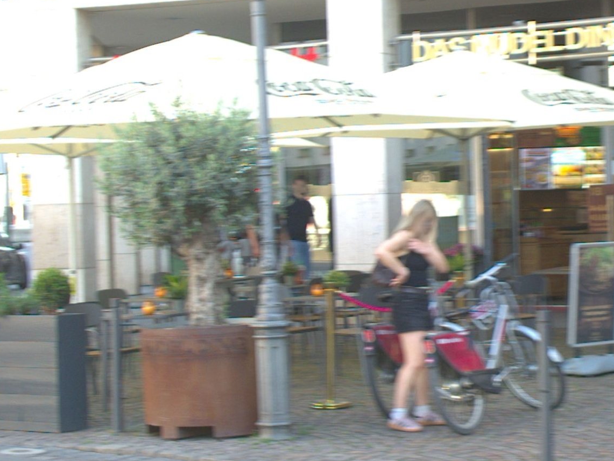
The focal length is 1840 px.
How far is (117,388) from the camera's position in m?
14.7

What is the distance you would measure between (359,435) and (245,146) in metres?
2.08

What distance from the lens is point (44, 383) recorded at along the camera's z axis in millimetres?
13565

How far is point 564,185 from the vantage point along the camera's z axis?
34.8 metres

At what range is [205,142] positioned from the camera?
12.5m

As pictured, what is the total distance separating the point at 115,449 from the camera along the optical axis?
1234 centimetres

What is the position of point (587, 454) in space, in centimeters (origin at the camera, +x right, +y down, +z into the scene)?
(173, 137, 1133)

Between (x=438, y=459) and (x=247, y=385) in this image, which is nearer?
(x=438, y=459)

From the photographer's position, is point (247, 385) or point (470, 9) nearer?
point (247, 385)

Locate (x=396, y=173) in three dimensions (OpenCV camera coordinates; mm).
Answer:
(1111, -705, 22726)

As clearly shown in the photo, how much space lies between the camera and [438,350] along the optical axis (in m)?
11.9

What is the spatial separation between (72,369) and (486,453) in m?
3.46

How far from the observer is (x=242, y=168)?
41.1 feet

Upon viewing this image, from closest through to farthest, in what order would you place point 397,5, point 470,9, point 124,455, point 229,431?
point 124,455 → point 229,431 → point 397,5 → point 470,9

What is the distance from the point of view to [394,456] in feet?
37.3

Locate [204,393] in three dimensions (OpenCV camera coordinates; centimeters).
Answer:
(-70, 110, 1255)

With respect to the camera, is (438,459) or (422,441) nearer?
(438,459)

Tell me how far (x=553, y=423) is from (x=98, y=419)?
3335 millimetres

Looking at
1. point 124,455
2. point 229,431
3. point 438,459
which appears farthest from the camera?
point 229,431

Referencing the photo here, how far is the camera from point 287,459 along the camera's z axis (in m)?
11.5

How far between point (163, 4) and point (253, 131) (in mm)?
12266

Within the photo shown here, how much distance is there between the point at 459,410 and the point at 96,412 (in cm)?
284

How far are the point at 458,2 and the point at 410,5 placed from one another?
223 cm
